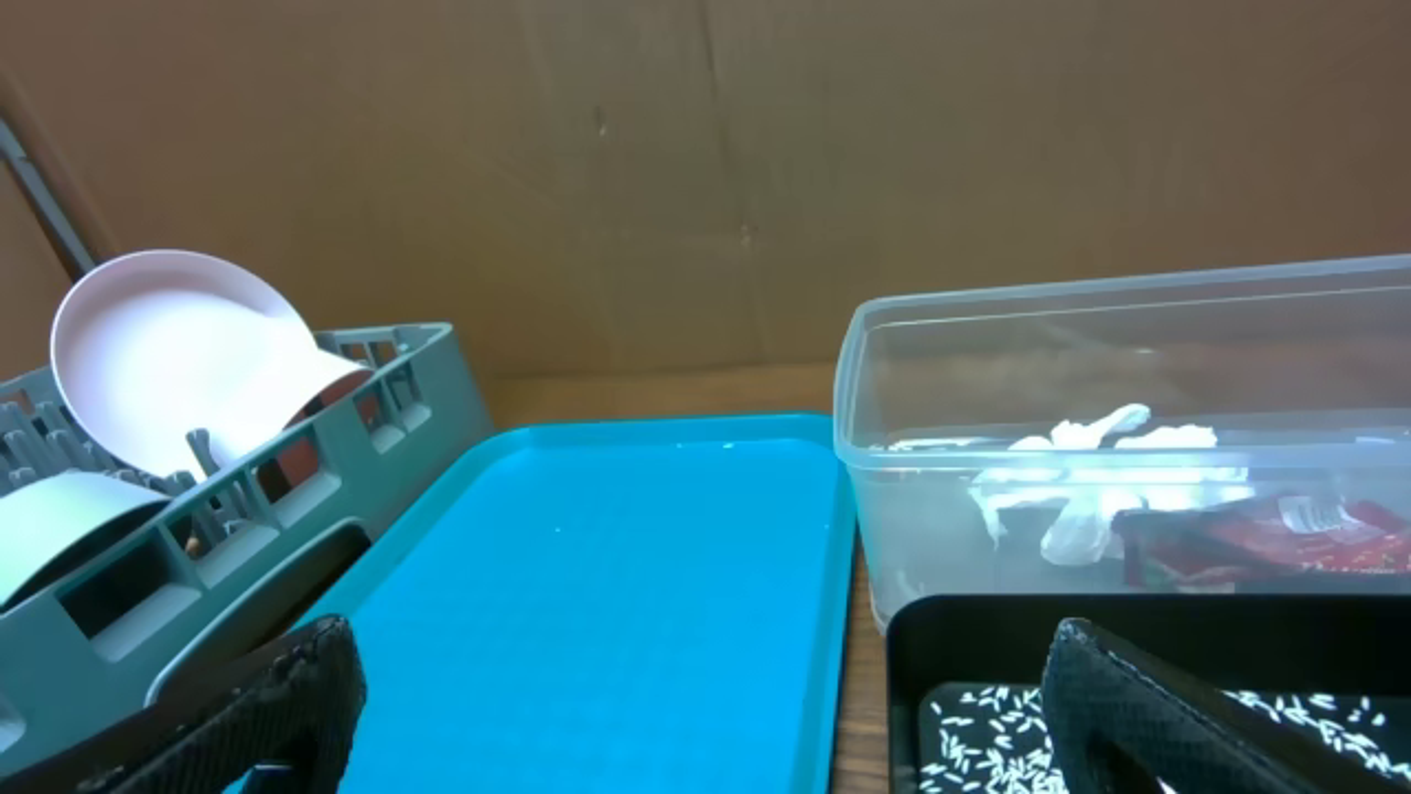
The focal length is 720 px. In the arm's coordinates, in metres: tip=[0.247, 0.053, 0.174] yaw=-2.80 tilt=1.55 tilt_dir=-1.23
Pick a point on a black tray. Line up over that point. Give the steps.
Black tray: pixel (1266, 642)
Spot straight below the gripper: below the picture
Error right in the picture ≈ 0.190 m
Error up in the picture ≈ 0.132 m
Picture right, in the arm's axes = (cos(yaw), sin(yaw)) = (cos(-2.80), sin(-2.80)) = (-0.942, -0.335)
Picture up, in the arm's axes = (-sin(yaw), cos(yaw)) = (0.335, -0.942)
Move = error right × picture right + error up × picture up = 0.190 × (-0.942, -0.335) + 0.132 × (0.335, -0.942) = (-0.135, -0.188) m
Target = tip + move = (0.247, 0.053) + (-0.135, -0.188) = (0.112, -0.135) m
Distance to move = √((-0.135)² + (-0.188)²) = 0.231 m
Lined up before the move (within 0.02 m)? 0.231 ≥ 0.02, so no
